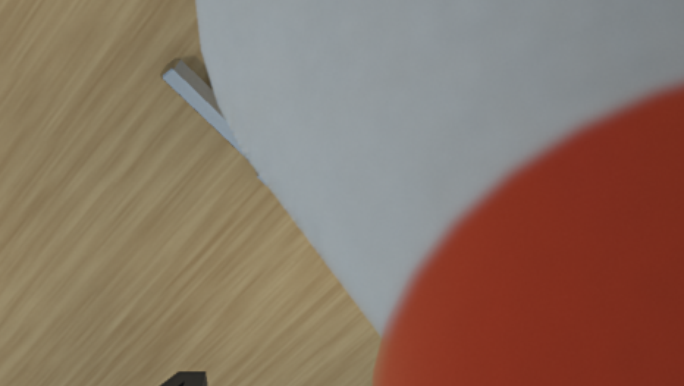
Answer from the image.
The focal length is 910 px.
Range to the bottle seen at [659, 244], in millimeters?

I'd estimate 23 millimeters.

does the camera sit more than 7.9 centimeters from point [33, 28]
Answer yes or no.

yes

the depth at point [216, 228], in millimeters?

Depth: 217 millimeters.

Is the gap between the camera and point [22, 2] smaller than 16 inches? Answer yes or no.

yes

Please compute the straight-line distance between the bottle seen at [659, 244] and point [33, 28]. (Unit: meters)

Around 0.183 meters.

